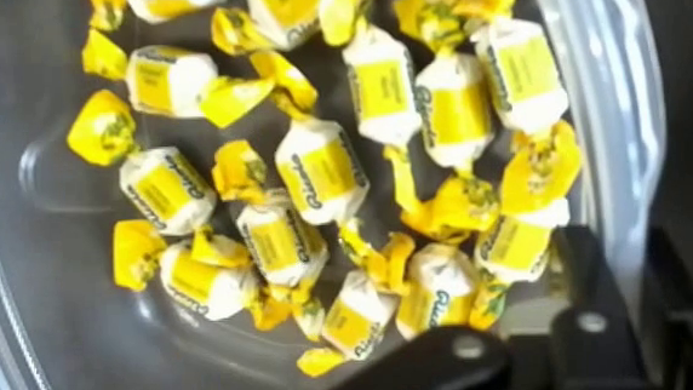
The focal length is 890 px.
How wide does the yellow-and-white candy measure in centimetres? Answer in JSON.
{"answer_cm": 1.7}

Tell me how long the yellow-and-white candy is, end to end. Measure in centimetres. Answer in JSON.
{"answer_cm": 2.5}

distance camera the yellow-and-white candy
Measure in centimetres. Answer in JSON.
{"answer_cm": 20.2}

